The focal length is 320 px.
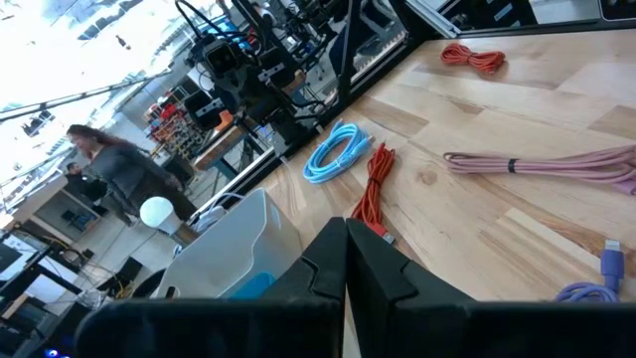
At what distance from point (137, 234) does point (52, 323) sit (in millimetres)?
1973

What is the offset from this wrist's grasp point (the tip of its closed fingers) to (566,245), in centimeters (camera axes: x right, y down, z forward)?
(15.9, 2.4, 10.9)

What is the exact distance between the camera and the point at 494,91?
1.332ft

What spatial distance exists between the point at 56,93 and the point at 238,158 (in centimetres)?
399.3

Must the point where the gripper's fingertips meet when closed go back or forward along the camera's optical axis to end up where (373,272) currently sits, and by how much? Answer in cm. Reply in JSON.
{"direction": "back", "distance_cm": 4.0}

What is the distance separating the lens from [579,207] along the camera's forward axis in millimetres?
231

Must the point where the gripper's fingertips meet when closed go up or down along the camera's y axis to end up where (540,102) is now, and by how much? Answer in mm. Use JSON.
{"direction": "up", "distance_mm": 102}

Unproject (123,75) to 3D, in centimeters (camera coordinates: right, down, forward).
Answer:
(-276.5, -150.1, 448.0)

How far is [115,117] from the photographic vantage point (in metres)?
4.67

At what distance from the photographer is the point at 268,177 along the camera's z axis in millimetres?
751

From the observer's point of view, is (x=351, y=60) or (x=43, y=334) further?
(x=43, y=334)

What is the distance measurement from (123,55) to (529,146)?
17.390ft

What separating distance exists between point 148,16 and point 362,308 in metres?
5.27

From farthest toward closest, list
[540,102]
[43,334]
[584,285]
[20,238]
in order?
[20,238], [43,334], [540,102], [584,285]

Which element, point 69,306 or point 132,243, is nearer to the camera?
point 69,306

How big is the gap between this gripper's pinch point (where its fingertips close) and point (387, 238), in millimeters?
235

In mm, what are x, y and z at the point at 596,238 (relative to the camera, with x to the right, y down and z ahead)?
(182, 37, 210)

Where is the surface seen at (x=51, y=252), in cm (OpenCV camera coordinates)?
(-344.2, 89.6, 406.6)

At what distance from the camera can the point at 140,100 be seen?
4.66m

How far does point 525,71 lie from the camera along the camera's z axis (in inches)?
15.46

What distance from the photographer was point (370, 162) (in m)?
0.46

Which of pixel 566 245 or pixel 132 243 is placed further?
pixel 132 243

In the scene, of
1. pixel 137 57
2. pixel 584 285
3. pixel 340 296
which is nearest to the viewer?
pixel 340 296

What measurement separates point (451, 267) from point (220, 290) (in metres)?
0.37

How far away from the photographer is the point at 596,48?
339 millimetres

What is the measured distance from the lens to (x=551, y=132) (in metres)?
0.30

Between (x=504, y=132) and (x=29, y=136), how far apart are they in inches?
230.44
